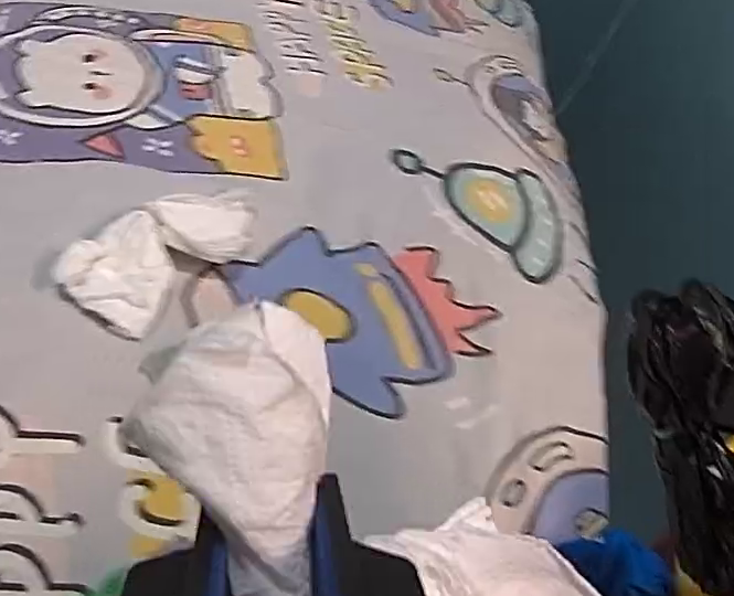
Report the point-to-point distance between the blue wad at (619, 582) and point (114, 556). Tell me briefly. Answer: I'd say 25.0 cm.
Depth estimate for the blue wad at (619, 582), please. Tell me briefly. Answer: The depth is 31.5 cm.
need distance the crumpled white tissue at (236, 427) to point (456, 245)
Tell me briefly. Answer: 42.4 cm
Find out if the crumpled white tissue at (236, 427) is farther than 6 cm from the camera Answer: Yep.
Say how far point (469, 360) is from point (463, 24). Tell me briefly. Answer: 58.5 cm or so.
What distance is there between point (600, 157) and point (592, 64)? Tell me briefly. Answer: I get 38.7 cm.
